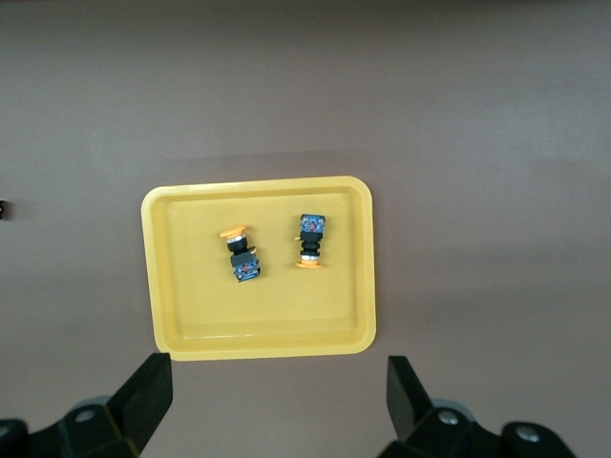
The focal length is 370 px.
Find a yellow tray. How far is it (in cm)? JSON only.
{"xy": [293, 310], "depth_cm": 57.8}
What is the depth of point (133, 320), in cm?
58.4
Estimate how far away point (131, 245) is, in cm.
57.0
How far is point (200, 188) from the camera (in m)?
0.534
